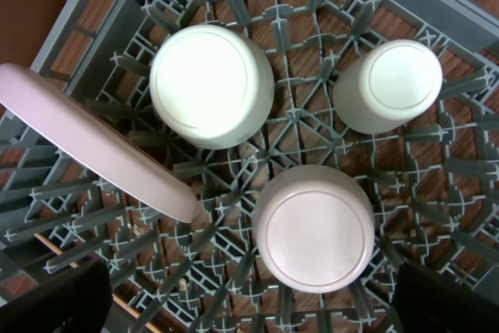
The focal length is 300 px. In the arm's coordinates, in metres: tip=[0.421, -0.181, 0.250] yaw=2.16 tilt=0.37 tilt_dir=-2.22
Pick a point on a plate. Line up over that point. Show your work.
Plate: pixel (90, 139)
Going straight down, the gripper lands at: (277, 191)
Error right in the picture: about -0.102 m
Error up in the picture: about 0.043 m
Picture right, in the arm's axes = (cos(yaw), sin(yaw)) = (cos(2.16), sin(2.16)) = (-0.556, 0.831)
Picture up, in the arm's axes = (-sin(yaw), cos(yaw)) = (-0.831, -0.556)
Move = error right * picture right + error up * picture up = -0.102 * (-0.556, 0.831) + 0.043 * (-0.831, -0.556) = (0.021, -0.109) m
Target = tip + move = (0.421, -0.181) + (0.021, -0.109) = (0.442, -0.290) m
Distance to move = sqrt(0.021^2 + (-0.109)^2) = 0.111 m
Lined up already (within 0.02 m)? 0.111 >= 0.02, so no
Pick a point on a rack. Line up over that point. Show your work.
Rack: pixel (477, 186)
Going straight down, the gripper lands at: (277, 191)
Error right in the picture: about 0.204 m
Error up in the picture: about -0.001 m
Picture right, in the arm's axes = (cos(yaw), sin(yaw)) = (cos(2.16), sin(2.16)) = (-0.556, 0.831)
Picture up, in the arm's axes = (-sin(yaw), cos(yaw)) = (-0.831, -0.556)
Move = error right * picture right + error up * picture up = 0.204 * (-0.556, 0.831) + (-0.001) * (-0.831, -0.556) = (-0.113, 0.170) m
Target = tip + move = (0.421, -0.181) + (-0.113, 0.170) = (0.308, -0.011) m
Distance to move = sqrt((-0.113)^2 + 0.170^2) = 0.204 m
Lined up already (within 0.02 m)? 0.204 >= 0.02, so no
